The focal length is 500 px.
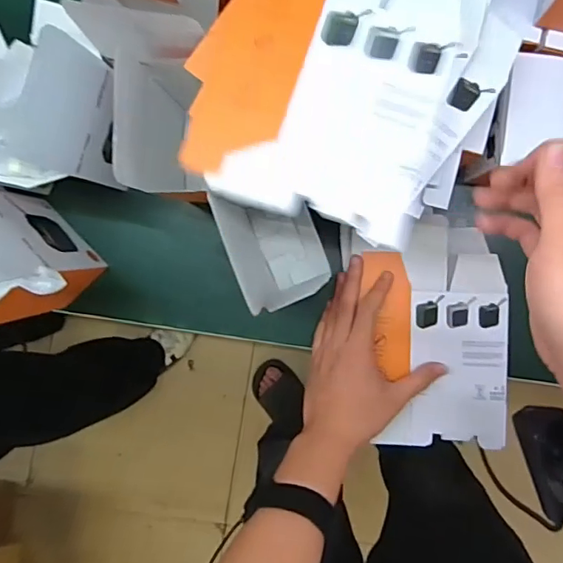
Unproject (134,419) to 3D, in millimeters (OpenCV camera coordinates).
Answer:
(-350, 336, 1329)

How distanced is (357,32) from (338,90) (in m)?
0.042

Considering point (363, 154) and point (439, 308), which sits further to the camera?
point (439, 308)

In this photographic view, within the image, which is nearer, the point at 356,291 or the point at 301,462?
the point at 301,462

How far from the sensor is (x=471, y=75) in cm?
34.6

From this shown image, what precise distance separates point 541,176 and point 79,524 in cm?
146.8

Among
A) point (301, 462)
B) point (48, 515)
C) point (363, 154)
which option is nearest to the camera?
point (363, 154)

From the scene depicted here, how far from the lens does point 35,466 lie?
1362mm

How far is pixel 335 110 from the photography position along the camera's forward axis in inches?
13.05

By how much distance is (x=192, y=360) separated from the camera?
4.270ft

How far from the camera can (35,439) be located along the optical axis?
0.907 meters

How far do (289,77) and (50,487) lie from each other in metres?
1.345

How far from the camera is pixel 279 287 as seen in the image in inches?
20.33

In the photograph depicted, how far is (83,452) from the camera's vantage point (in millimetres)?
1359

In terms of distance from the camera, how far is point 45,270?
43.3 centimetres

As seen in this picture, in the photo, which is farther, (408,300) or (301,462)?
(408,300)

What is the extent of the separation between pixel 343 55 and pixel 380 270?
222mm

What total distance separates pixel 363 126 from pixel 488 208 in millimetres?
101

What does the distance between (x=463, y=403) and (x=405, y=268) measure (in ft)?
0.480

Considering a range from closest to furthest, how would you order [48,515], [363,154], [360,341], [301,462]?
[363,154] < [301,462] < [360,341] < [48,515]

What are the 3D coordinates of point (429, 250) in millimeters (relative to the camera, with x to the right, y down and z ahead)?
(154, -33, 493)

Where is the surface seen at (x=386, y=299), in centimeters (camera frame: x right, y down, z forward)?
(10.9, 1.7, 49.3)

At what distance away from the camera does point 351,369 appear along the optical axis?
1.543 feet
